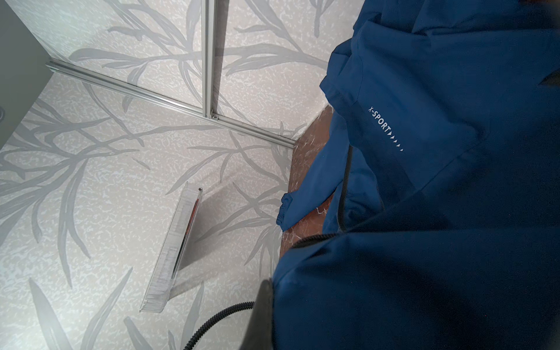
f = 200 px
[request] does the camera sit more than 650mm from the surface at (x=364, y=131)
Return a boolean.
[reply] false
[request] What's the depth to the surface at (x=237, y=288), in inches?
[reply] about 28in
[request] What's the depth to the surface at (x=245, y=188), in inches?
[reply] about 32in
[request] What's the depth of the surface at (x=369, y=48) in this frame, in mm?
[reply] about 264mm
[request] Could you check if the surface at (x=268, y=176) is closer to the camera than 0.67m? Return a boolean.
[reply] false
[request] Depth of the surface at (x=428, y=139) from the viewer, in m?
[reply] about 0.20m
